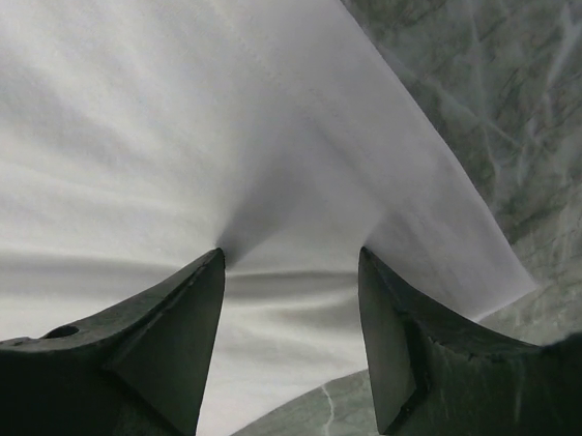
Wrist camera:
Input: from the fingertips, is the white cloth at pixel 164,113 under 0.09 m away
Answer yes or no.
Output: yes
